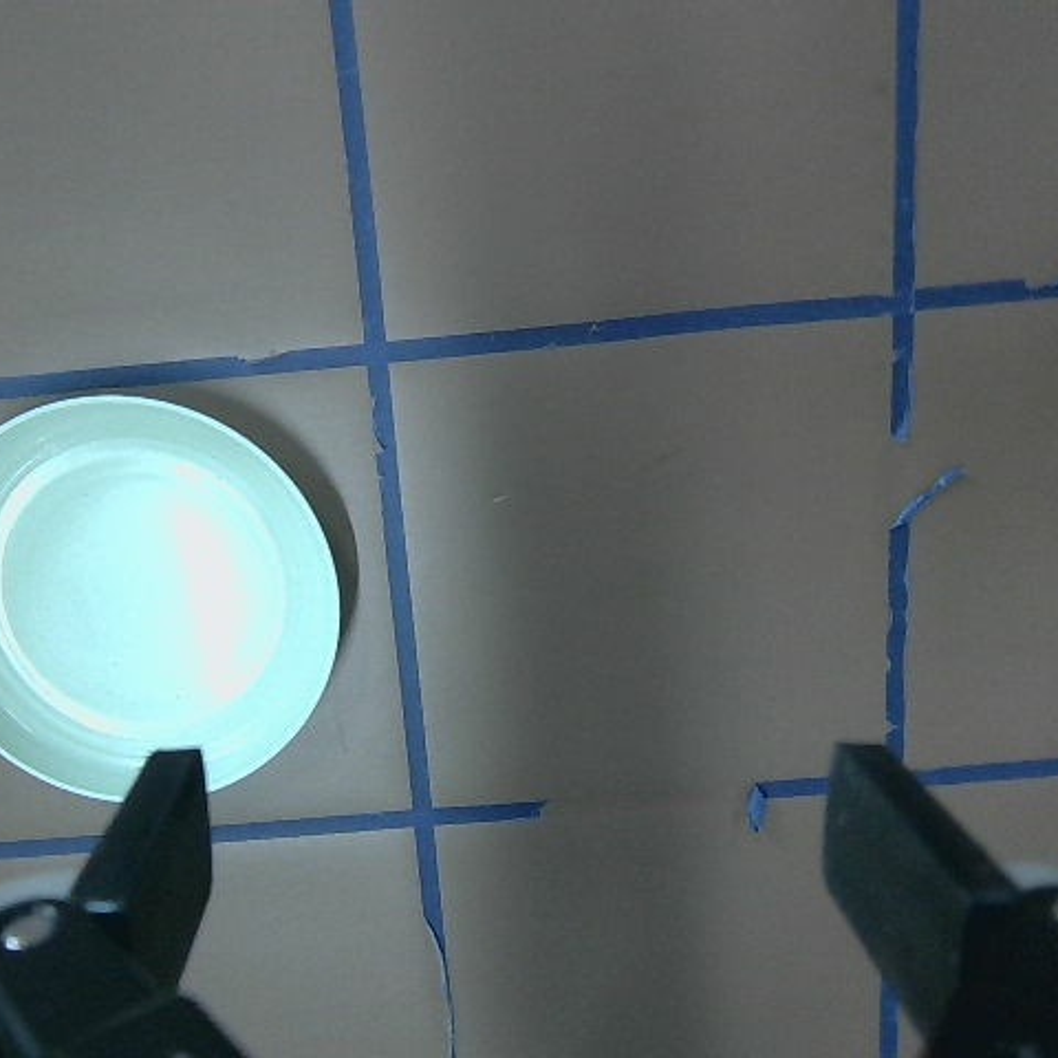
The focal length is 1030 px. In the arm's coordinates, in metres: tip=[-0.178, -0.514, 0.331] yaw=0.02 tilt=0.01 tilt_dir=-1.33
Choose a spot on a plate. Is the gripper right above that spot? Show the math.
Plate: at (126, 589)
Spot straight below the gripper: (480, 457)
Gap right in the image ~ -0.170 m
Gap up in the image ~ -0.061 m
Image right, in the arm's axes = (cos(yaw), sin(yaw)) = (cos(0.02), sin(0.02)) = (1.000, 0.020)
Image up, in the arm's axes = (-sin(yaw), cos(yaw)) = (-0.020, 1.000)
Move = gap right * image right + gap up * image up = -0.170 * (1.000, 0.020) + (-0.061) * (-0.020, 1.000) = (-0.169, -0.064) m
New position = tip + move = (-0.178, -0.514) + (-0.169, -0.064) = (-0.347, -0.578) m
Length of the move = sqrt((-0.169)**2 + (-0.064)**2) = 0.181 m
Lined up (within 0.02 m)? 0.181 >= 0.02, so no
